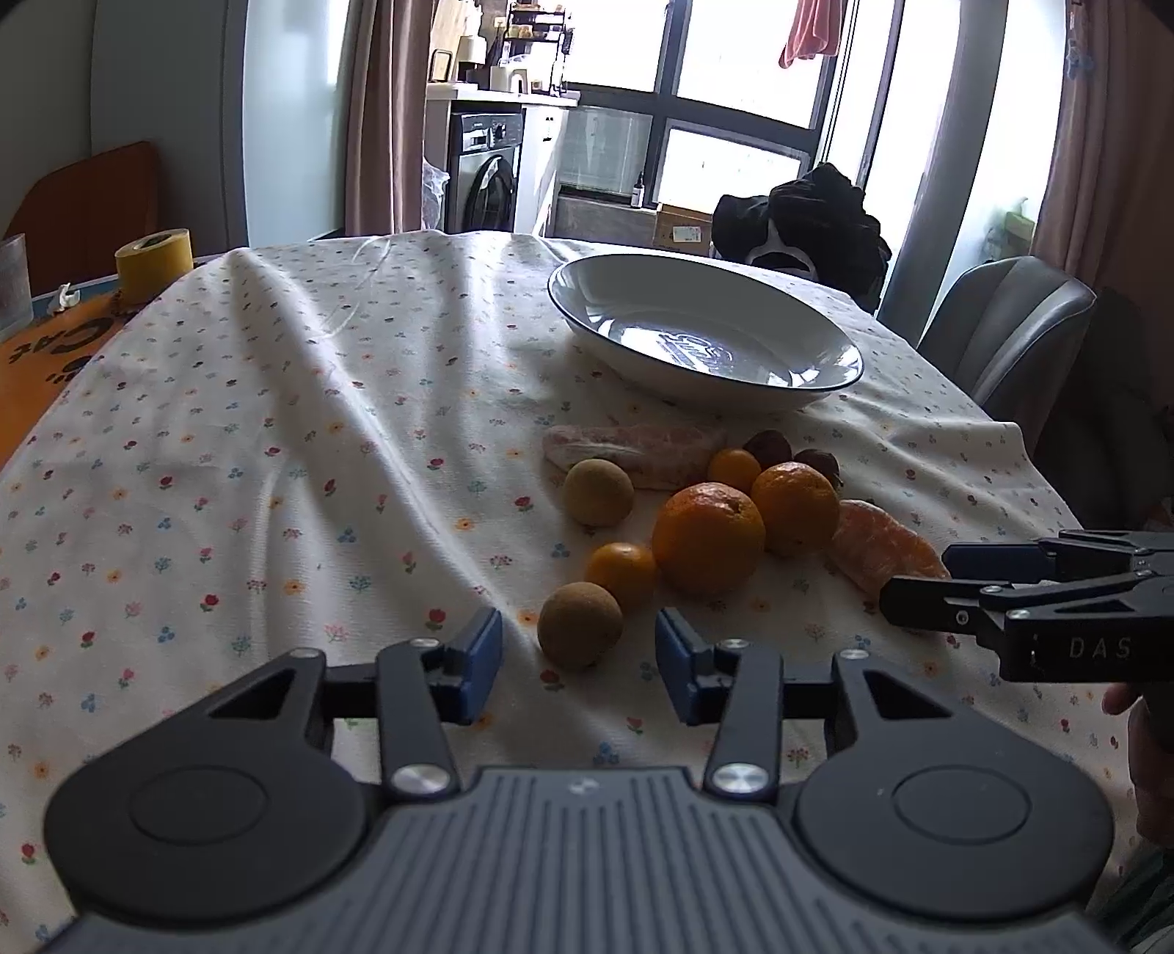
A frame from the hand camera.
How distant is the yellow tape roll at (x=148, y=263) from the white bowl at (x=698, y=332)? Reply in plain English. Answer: distance from the white bowl at (x=698, y=332) to the yellow tape roll at (x=148, y=263) is roughly 47.6 cm
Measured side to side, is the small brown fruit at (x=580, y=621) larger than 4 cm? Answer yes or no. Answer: no
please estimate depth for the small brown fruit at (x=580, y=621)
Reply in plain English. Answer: The distance from the camera to the small brown fruit at (x=580, y=621) is 16.0 cm.
